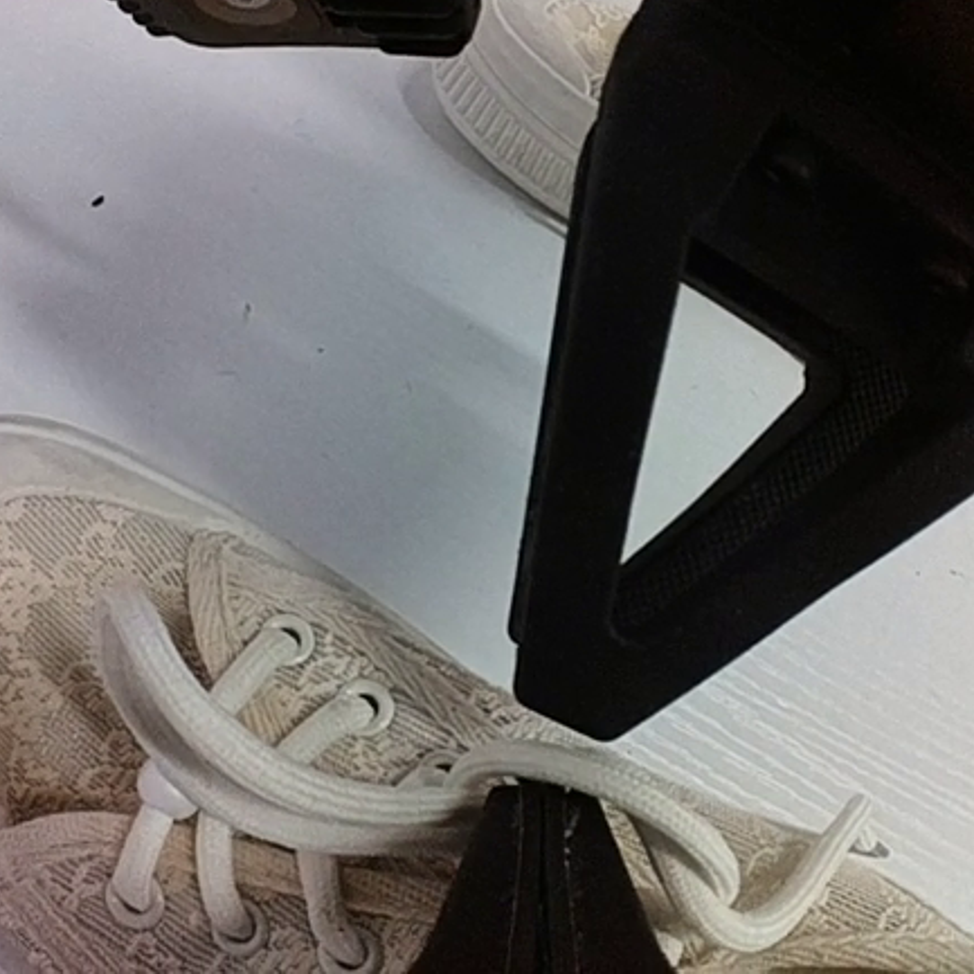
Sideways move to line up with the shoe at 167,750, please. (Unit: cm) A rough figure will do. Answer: About 5 centimeters to the left.
